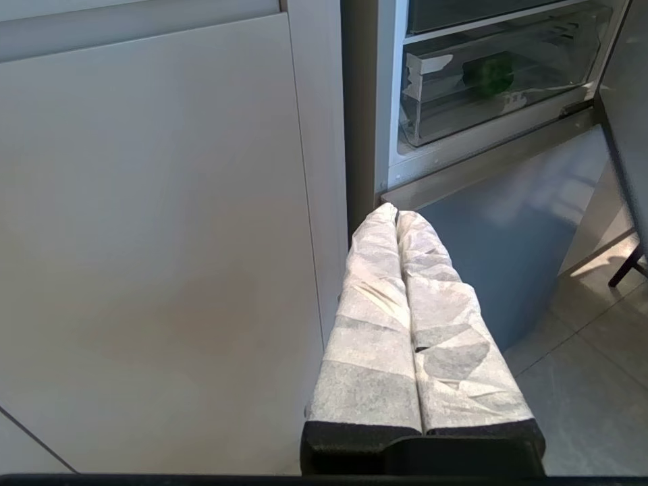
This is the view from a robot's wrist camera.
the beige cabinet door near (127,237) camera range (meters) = 0.55
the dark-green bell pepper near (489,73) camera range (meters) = 0.71
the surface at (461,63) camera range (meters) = 0.66
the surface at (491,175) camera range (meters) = 0.74
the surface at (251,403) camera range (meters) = 0.91
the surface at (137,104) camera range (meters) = 0.47
